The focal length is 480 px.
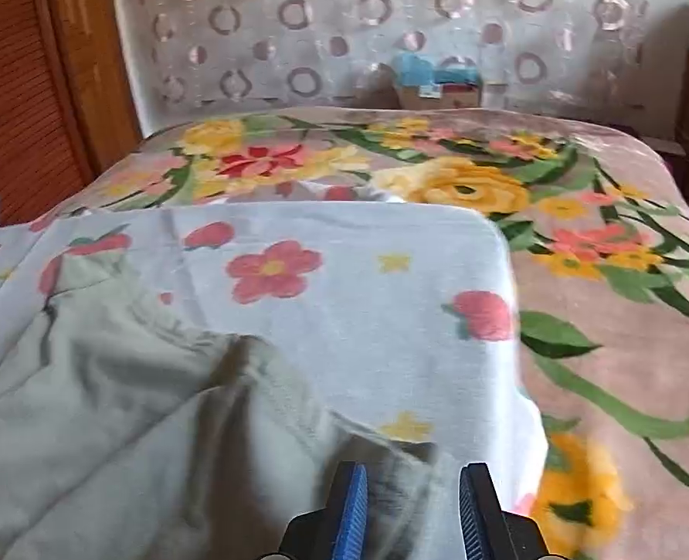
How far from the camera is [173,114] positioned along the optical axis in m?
2.11

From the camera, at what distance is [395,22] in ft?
5.54

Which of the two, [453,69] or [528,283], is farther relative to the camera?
[453,69]

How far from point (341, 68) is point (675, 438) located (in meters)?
1.80

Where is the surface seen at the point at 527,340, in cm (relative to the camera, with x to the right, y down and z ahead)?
(22.2, 7.0, 55.5)

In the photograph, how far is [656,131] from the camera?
1633 mm

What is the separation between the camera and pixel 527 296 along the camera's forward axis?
622mm

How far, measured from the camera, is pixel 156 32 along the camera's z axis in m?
1.87

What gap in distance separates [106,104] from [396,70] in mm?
1249

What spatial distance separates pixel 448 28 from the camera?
1662mm

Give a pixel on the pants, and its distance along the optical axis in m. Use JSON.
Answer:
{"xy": [106, 448], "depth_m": 0.156}

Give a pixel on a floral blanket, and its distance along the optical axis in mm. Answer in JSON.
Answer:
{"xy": [647, 371], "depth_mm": 485}

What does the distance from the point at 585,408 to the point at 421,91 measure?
141.6 centimetres

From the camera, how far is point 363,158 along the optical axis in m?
1.07

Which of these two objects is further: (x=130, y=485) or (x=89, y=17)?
(x=89, y=17)

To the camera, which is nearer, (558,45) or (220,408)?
(220,408)

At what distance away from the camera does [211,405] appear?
0.16 m

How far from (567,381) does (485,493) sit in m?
0.46

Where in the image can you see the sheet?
(337,293)

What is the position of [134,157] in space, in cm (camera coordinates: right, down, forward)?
(-58.4, -35.4, 122.5)
